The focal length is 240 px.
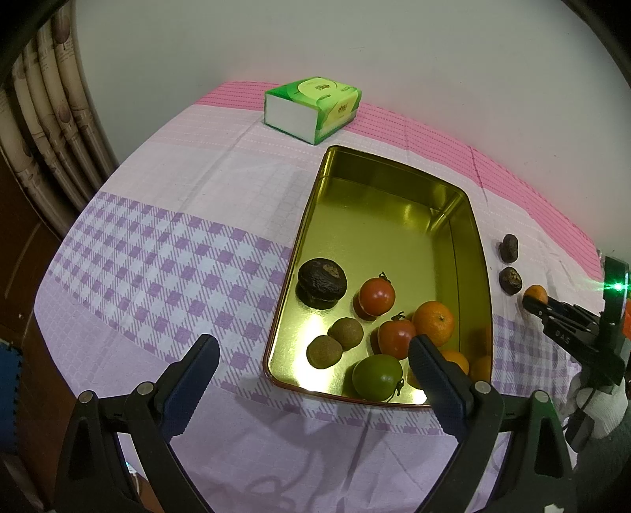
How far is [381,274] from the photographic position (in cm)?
22.2

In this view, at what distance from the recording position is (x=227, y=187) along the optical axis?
0.250m

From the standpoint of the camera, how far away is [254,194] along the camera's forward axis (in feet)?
0.817

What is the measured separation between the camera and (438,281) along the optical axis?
0.751ft

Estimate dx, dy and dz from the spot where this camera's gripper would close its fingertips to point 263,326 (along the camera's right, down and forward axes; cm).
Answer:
(-4.0, 1.2, 5.8)

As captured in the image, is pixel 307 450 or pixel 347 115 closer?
pixel 307 450

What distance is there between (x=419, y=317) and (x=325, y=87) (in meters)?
0.332

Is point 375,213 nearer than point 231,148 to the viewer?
Yes

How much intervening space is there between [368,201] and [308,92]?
18.1 centimetres

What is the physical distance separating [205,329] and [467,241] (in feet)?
0.885

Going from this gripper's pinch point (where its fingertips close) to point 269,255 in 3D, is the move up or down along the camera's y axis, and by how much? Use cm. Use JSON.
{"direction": "up", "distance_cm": 4.6}

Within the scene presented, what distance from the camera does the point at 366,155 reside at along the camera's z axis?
0.789ft

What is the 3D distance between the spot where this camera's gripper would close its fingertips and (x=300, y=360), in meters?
0.060

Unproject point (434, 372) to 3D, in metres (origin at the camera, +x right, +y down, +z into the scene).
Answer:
(0.046, 0.039, 0.078)

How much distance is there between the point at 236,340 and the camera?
18.0cm

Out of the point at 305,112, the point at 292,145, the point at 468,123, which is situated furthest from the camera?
the point at 468,123

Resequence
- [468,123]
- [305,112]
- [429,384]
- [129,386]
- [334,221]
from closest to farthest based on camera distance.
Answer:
[429,384], [129,386], [334,221], [305,112], [468,123]

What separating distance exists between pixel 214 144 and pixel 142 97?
538 millimetres

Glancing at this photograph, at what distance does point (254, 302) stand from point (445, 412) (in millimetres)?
163

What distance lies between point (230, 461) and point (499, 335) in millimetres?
293

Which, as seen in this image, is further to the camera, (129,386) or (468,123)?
(468,123)

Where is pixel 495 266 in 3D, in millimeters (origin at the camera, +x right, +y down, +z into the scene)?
(238, -2, 255)

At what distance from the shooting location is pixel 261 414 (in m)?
0.156

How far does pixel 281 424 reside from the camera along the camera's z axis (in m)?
0.155

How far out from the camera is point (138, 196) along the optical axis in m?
0.231

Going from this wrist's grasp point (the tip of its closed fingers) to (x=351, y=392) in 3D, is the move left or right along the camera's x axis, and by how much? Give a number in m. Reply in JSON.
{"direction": "right", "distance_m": 0.030}

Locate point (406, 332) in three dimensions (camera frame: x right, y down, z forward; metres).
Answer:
(0.070, 0.049, 0.171)
